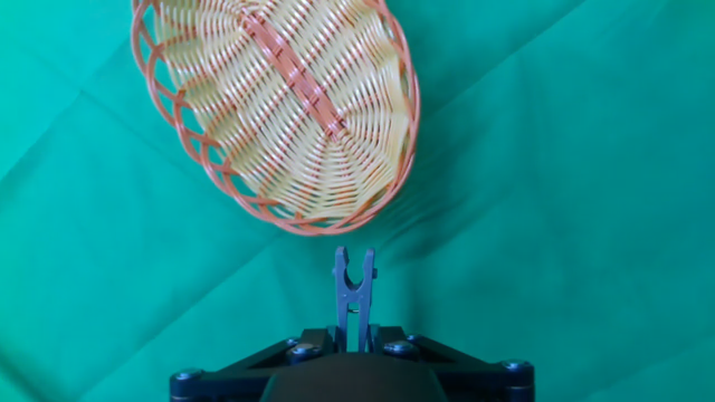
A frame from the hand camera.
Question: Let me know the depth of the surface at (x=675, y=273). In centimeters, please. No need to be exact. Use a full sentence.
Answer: Relative to the camera, the surface at (x=675, y=273) sits at a depth of 27 centimetres.

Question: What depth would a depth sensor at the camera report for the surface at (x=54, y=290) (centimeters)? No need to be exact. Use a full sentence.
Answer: The z-distance from the camera to the surface at (x=54, y=290) is 41 centimetres.

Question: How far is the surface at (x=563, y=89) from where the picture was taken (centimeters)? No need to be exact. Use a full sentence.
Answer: Along the camera's viewing axis, the surface at (x=563, y=89) is 28 centimetres out.

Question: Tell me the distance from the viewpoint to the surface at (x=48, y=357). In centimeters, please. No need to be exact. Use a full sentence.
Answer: The photo places the surface at (x=48, y=357) at a depth of 42 centimetres.

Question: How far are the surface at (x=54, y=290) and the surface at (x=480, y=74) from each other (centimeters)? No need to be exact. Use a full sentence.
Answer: The distance separating the surface at (x=54, y=290) and the surface at (x=480, y=74) is roughly 37 centimetres.

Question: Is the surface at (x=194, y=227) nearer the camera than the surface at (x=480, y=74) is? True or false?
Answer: False

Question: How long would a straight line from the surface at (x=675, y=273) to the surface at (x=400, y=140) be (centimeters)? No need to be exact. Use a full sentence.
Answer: The 3D distance between the surface at (x=675, y=273) and the surface at (x=400, y=140) comes to 16 centimetres.

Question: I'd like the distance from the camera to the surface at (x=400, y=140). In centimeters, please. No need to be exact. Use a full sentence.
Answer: The distance between the lens and the surface at (x=400, y=140) is 28 centimetres.

